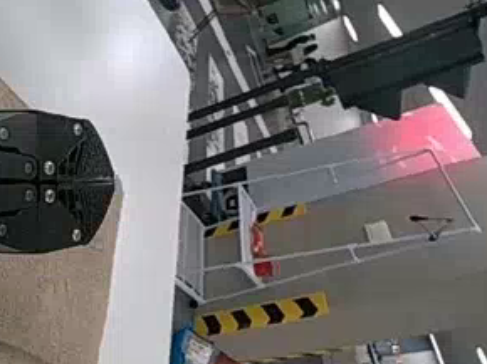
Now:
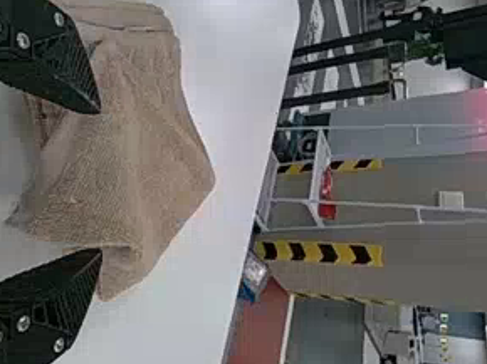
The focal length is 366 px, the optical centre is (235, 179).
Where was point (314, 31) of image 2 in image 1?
[216, 89]
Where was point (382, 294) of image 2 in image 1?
[335, 341]
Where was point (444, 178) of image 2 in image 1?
[366, 212]
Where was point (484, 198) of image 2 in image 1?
[406, 224]
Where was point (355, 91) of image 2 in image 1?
[265, 141]
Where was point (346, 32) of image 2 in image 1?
[246, 87]
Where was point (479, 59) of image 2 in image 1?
[369, 96]
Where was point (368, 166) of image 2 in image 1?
[294, 213]
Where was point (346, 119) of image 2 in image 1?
[263, 170]
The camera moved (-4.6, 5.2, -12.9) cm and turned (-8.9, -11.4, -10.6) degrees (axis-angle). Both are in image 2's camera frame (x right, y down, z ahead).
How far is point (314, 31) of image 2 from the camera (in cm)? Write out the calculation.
In image 1: (216, 89)
Lens distortion: small
Without the rotation = (216, 89) rotated by (8.9, 11.4, 10.6) degrees = (314, 29)
Disparity in y = 29 - 31 = -2 px, too small to triangulate
Depth by eye ~ 386.0 cm
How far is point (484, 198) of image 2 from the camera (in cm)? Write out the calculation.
In image 1: (406, 224)
Lens distortion: small
Without the rotation = (406, 224) rotated by (8.9, 11.4, 10.6) degrees = (494, 210)
Disparity in y = 210 - 198 = 12 px
Pixels from centre = 210 - 179 = 31 px
Depth = (focal length * move down - pixels from centre * move ahead) / disparity = (366 * 5.2 - 31 * (-12.9)) / 12 = (1903.2 - (-399.9)) / 12 = 2303.1 / 12 = 191.9 cm
